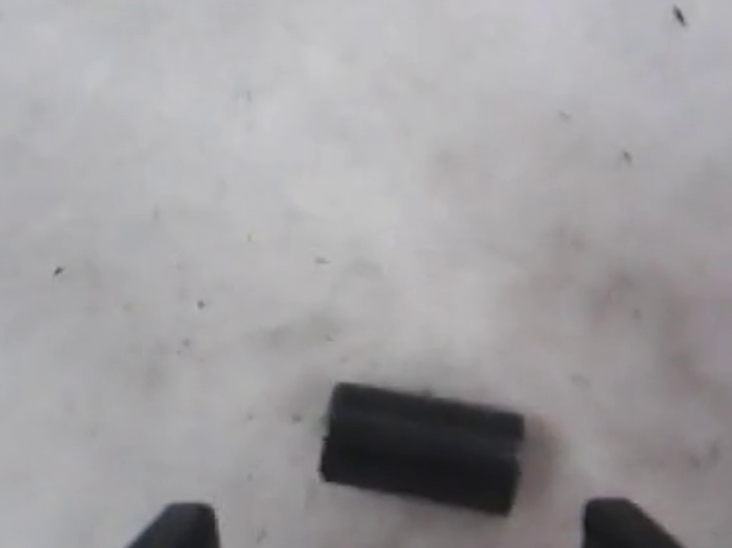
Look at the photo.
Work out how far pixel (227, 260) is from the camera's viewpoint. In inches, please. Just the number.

6.8

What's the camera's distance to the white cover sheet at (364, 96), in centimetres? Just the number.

16.6

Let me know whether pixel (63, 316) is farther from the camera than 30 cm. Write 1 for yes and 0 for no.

0

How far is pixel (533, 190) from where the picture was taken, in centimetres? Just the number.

16.5

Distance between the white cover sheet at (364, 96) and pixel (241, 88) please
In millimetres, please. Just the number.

22

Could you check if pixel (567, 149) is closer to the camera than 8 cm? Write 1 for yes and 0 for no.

0

